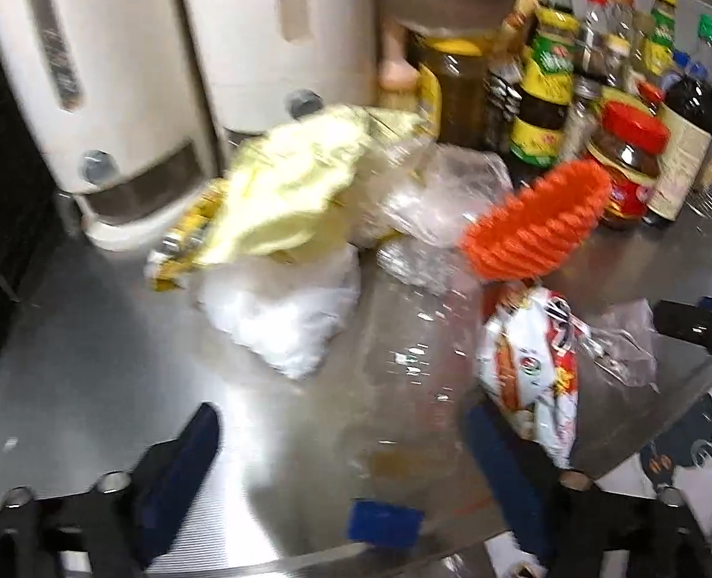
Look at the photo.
From the camera's viewpoint, the farther of the blue cap located at 387,524 and pixel 247,162 is pixel 247,162.
The estimated distance from pixel 450,484 to the yellow wrapper located at 287,190 is 6.5 inches.
The distance between the lens and the yellow wrapper located at 287,190 is 6.1 inches.
As the crow flies, the blue cap located at 387,524 to the white plastic bag located at 287,305 is 4.9 inches.
From the lens, the steel counter located at 105,354 is about 9.0 inches away.
The distance of pixel 220,255 from the steel counter located at 105,354 is about 6.6 inches.
